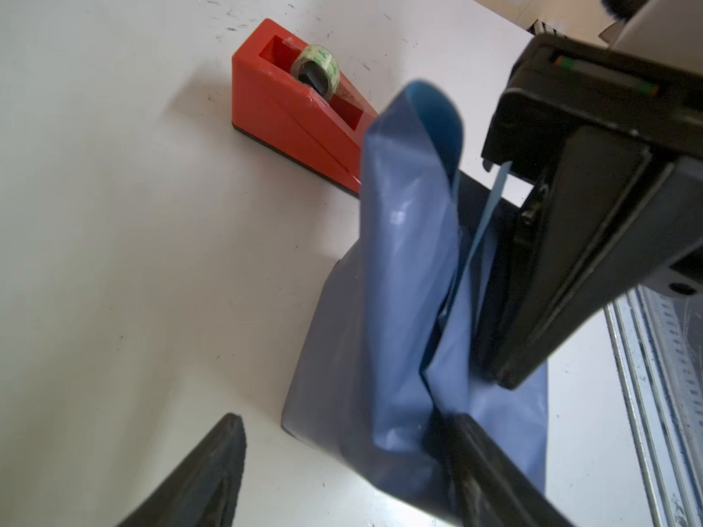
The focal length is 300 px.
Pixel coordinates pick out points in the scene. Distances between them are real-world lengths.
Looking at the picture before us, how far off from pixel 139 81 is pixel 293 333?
0.244 meters

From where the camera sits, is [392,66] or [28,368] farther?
[392,66]

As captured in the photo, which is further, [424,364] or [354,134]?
[354,134]

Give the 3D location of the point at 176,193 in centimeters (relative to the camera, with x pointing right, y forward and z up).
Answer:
(-13.8, 23.0, 5.1)

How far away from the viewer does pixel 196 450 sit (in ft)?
0.248

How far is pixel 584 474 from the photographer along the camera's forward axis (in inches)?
10.61

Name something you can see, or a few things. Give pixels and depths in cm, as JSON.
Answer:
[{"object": "red tape dispenser", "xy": [297, 105], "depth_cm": 22.7}]

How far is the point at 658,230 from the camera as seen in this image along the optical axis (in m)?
0.086

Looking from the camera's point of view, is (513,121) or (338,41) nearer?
(513,121)

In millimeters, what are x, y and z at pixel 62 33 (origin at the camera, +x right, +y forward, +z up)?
(-244, 243, 182)

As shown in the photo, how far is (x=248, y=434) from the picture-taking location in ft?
0.633

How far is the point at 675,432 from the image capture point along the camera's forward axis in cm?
32.2

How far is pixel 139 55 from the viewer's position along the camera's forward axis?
26.0cm

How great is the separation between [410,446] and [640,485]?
1.185 ft

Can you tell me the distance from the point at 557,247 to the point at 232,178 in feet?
0.779

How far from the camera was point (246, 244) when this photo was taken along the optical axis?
23.5 cm

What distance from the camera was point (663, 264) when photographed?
86 mm

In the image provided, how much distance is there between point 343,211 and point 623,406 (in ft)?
1.147
